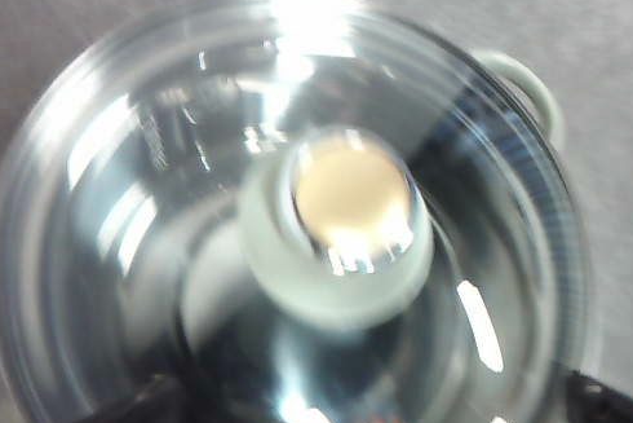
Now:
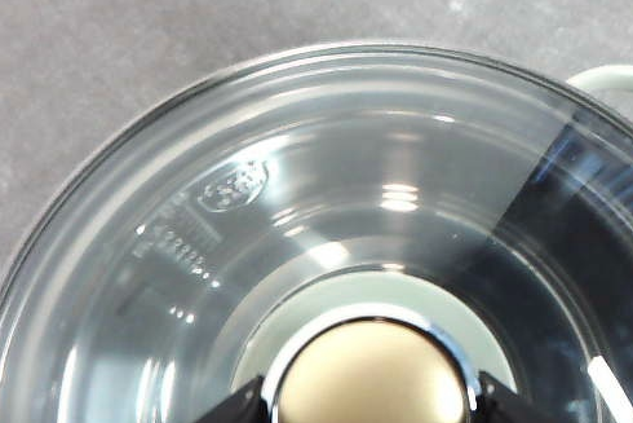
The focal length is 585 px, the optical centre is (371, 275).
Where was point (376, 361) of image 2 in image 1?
[357, 169]
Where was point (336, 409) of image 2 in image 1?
[331, 196]
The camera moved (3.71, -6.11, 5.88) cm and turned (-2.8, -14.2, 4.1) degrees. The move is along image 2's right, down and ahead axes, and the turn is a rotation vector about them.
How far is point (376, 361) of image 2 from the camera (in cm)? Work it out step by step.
Match in image 1: (357, 169)
Lens distortion: small
Corrected for the turn = (357, 169) rotated by (2.8, 14.2, -4.1) degrees = (496, 132)
Shift in y = 132 − 361 = -229 px
Pixels from centre = 132 − 275 = -143 px
Depth = (focal length × move down − pixels from centre × move ahead) / shift = (585 × (-6.11) − (-143) × 5.88) / (-229) = (-3574.35 − (-840.84)) / (-229) = -2733.51 / (-229) = 11.9 cm
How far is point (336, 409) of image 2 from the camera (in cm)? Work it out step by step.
Match in image 1: (331, 196)
Lens distortion: small
Corrected for the turn = (331, 196) rotated by (2.8, 14.2, -4.1) degrees = (471, 163)
Shift in y = 163 − 409 = -246 px
Pixels from centre = 163 − 275 = -112 px
Depth = (focal length × move down − pixels from centre × move ahead) / shift = (585 × (-6.11) − (-112) × 5.88) / (-246) = (-3574.35 − (-658.56)) / (-246) = -2915.79 / (-246) = 11.9 cm
